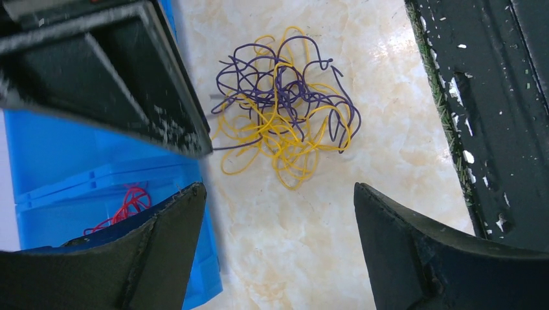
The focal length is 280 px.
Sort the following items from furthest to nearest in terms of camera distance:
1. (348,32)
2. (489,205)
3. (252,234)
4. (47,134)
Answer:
(47,134)
(252,234)
(348,32)
(489,205)

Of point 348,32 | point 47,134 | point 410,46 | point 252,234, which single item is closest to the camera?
point 410,46

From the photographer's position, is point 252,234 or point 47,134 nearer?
point 252,234

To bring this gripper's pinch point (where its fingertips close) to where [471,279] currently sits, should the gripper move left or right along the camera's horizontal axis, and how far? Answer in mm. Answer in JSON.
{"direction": "right", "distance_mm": 40}

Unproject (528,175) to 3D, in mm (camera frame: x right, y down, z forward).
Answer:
(197, 16, 219)

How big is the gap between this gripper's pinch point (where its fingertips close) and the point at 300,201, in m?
0.163

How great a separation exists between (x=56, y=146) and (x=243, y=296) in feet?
1.126

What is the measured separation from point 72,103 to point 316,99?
221 millimetres

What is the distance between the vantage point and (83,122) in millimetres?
127

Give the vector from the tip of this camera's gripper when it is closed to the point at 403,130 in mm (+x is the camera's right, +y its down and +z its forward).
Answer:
(116, -43, 111)

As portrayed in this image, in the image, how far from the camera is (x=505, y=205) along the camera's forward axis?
0.742 ft

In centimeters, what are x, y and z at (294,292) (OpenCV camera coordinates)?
(1.7, 15.3, 31.1)

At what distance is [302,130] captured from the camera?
30.4cm

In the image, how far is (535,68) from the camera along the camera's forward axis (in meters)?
0.213

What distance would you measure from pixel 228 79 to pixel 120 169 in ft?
0.523

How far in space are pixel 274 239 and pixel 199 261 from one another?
0.085 m

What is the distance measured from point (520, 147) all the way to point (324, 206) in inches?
6.85

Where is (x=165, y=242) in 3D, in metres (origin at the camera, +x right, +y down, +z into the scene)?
(-0.040, 0.031, 0.098)

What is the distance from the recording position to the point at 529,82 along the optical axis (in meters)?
0.217

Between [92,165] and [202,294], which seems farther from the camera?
[92,165]

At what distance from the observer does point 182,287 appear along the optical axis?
0.378 feet

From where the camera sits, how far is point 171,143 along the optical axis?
0.481 feet

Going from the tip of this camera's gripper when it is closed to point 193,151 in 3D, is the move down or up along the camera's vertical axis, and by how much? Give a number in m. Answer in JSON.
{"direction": "up", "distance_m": 0.021}

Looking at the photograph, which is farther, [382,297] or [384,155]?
[384,155]

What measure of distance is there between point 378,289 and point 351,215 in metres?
0.173

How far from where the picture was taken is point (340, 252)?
11.32 inches

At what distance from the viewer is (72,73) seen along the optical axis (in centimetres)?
11.8
